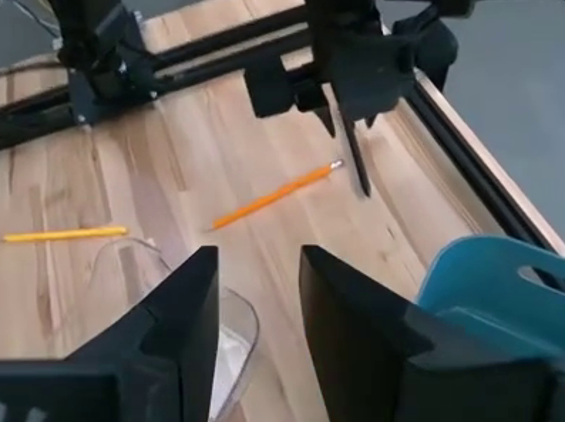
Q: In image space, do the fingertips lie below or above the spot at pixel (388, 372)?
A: above
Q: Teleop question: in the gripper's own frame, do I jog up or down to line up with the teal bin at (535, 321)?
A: down
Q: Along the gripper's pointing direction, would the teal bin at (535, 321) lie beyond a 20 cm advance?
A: yes
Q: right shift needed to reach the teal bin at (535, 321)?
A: yes
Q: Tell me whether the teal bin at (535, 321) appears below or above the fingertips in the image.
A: below
